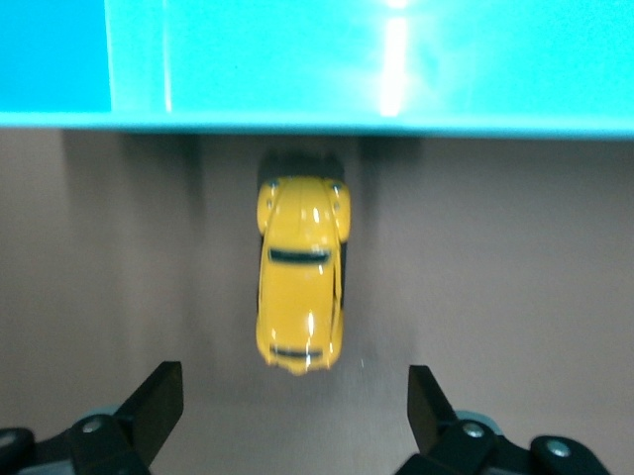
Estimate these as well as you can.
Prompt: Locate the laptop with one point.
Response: Not visible

